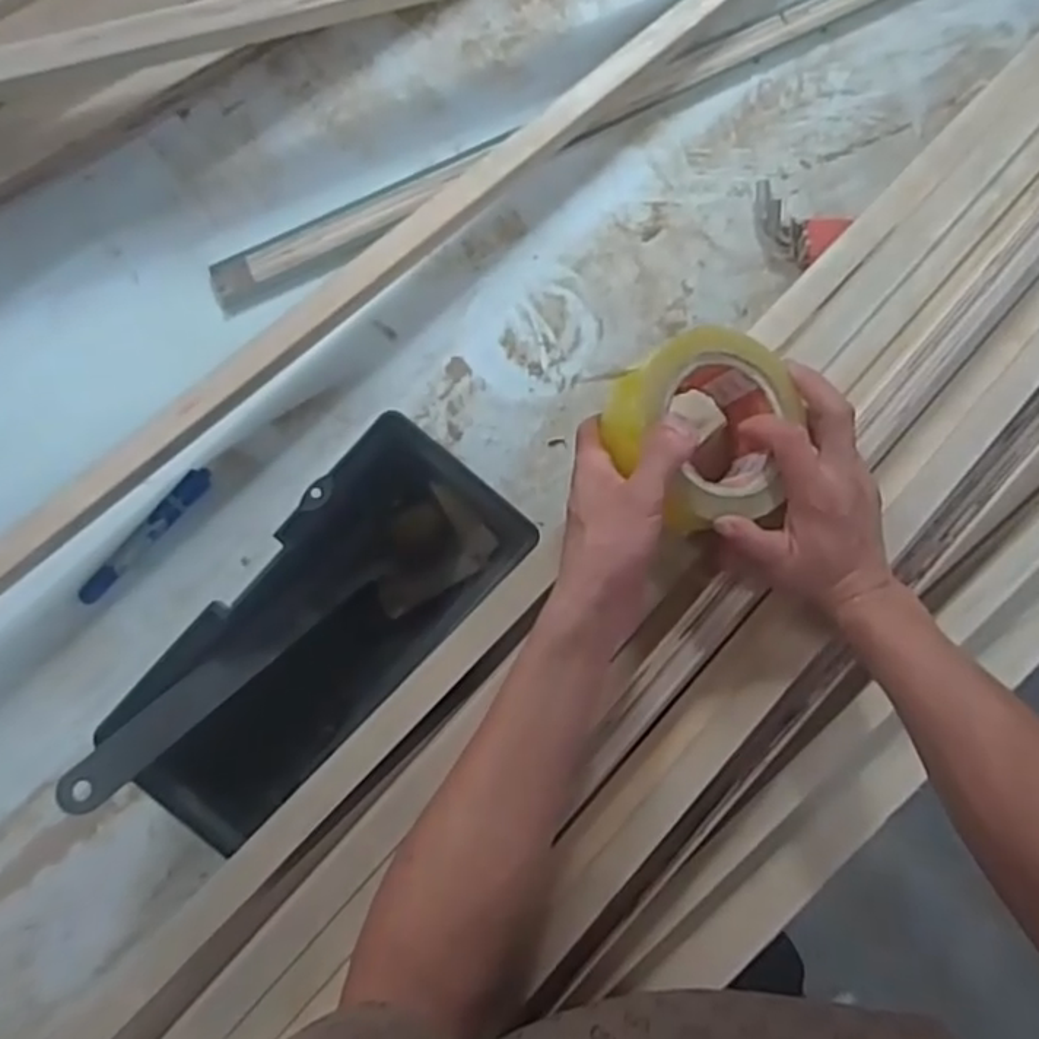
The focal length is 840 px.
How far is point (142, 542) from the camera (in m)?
0.673
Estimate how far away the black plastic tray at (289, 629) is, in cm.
61.7
